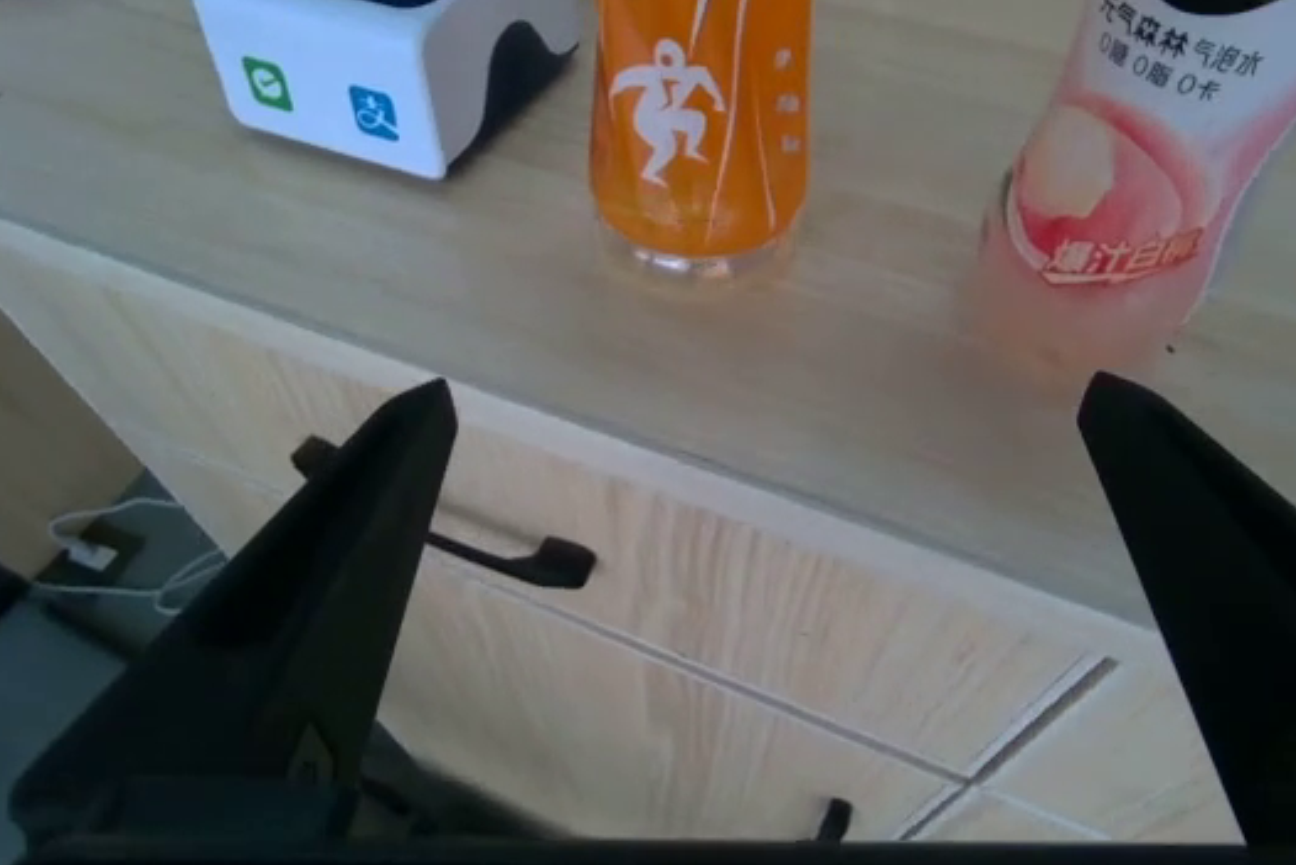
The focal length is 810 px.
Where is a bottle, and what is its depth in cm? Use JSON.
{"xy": [703, 52], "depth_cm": 20.3}
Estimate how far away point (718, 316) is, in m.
0.268
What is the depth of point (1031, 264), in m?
0.218
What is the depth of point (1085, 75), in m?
0.188
